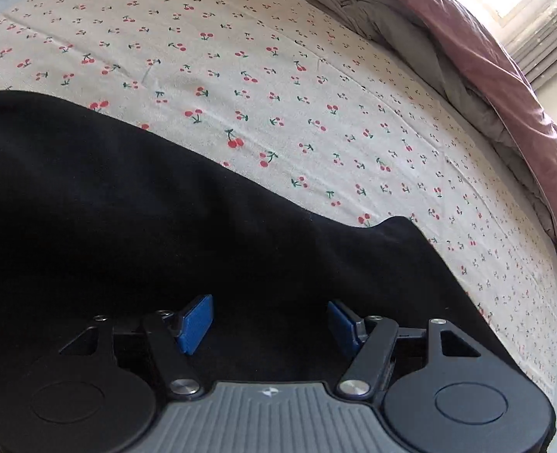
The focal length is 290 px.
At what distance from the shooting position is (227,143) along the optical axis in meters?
0.197

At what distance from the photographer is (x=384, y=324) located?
9.1cm

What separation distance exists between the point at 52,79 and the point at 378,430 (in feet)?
0.906

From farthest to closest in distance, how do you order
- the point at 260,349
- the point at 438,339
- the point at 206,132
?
the point at 206,132
the point at 260,349
the point at 438,339

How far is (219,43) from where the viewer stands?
245 mm

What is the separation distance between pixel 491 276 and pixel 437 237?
0.413 ft

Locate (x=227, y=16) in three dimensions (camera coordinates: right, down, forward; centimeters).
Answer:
(-5.8, -24.8, 27.0)

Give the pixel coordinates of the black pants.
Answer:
(162, 220)

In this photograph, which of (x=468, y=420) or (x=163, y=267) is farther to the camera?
(x=163, y=267)

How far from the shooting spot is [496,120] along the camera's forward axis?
0.467 metres

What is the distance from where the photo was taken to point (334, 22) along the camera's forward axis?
0.396m

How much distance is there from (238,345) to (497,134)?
26.96 inches

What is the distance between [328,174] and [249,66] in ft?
0.436

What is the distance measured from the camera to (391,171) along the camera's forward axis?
0.883 feet

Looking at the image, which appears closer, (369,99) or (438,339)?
(438,339)

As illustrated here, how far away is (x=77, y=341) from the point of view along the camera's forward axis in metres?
0.069

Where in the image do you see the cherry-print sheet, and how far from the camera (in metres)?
[278,88], 0.249 metres

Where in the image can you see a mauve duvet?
[510,100]

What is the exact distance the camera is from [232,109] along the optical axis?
8.40 inches

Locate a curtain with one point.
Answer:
[549,38]

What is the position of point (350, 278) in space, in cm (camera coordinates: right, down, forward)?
(4.2, 3.0, 16.1)
